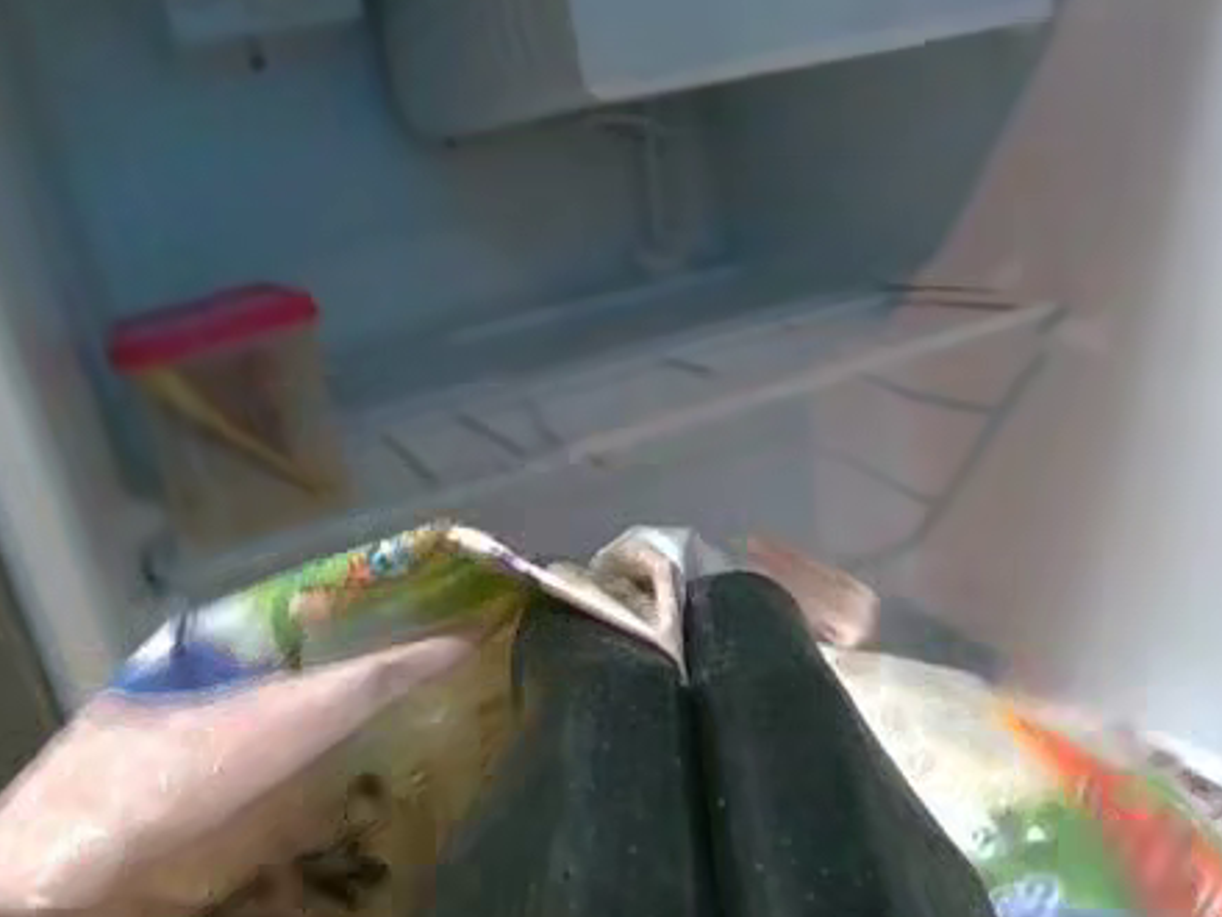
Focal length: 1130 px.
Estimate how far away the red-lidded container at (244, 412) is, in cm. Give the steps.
Actual size ≈ 5.7 cm
Edges: (153, 440), (326, 387)
Apparent size = √((326 − 153)² + (440 − 387)²) = 181 px
Depth = focal length × actual size / apparent size = 1130 × 5.7 / 181 = 35.6 cm
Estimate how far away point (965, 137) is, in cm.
45.5
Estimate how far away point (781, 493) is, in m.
0.517
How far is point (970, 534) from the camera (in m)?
0.523
